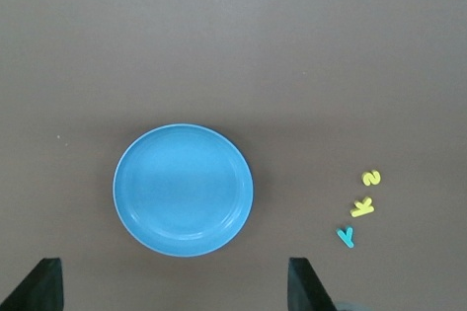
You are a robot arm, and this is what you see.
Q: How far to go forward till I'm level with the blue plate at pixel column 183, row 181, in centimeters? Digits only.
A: 38.7
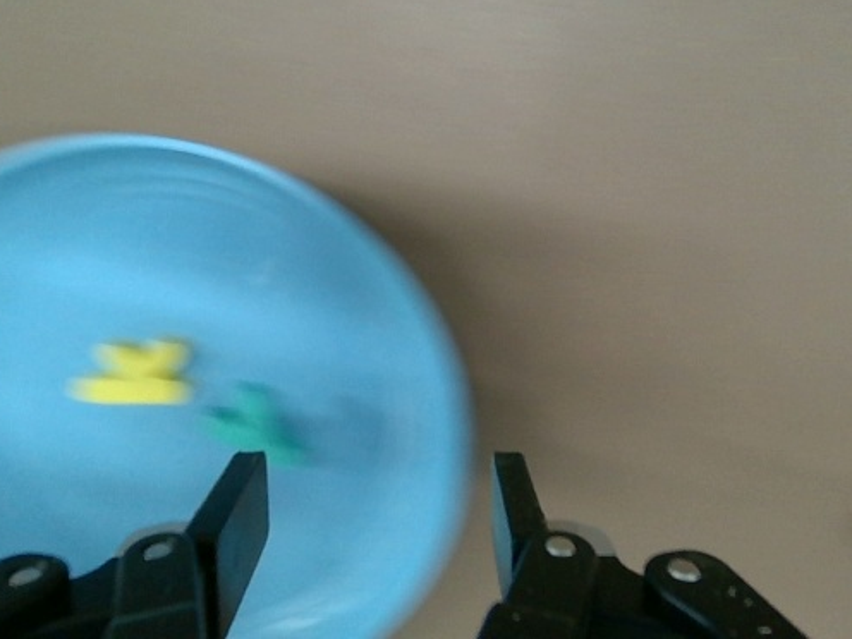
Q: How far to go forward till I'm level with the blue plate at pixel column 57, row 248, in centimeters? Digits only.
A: 5.2
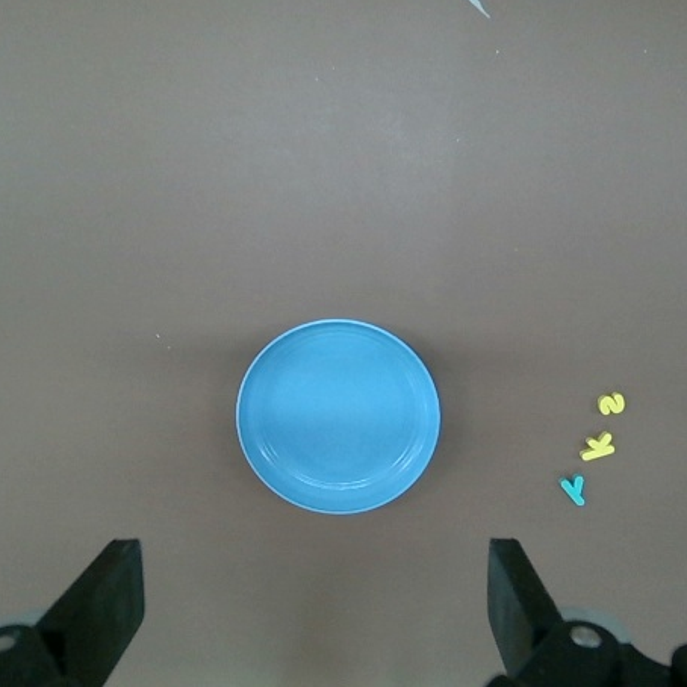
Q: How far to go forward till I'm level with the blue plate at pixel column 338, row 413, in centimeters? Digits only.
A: 41.9
